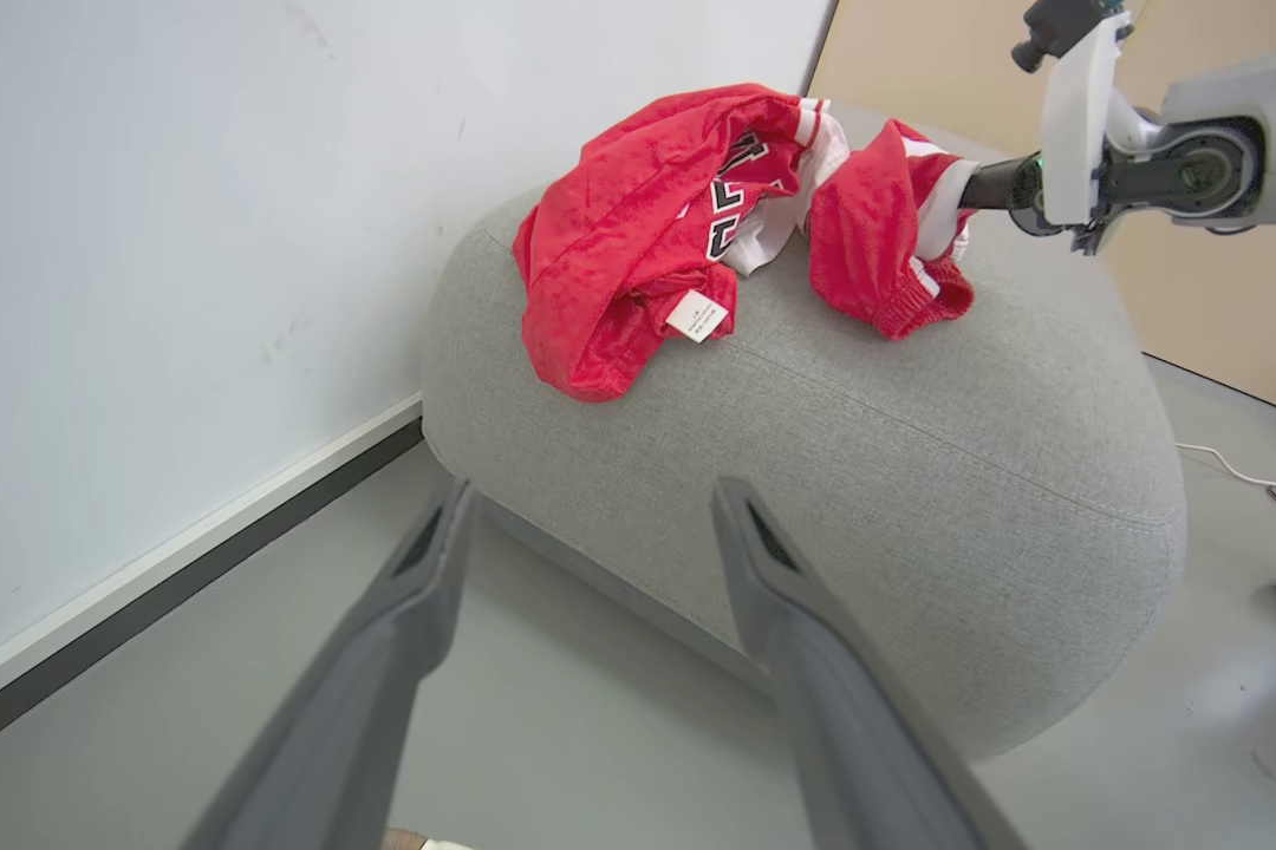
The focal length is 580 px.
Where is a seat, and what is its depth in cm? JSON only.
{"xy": [886, 400], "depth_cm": 34.6}
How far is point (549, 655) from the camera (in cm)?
53.7
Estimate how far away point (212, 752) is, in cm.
43.0
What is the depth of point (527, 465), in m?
0.477
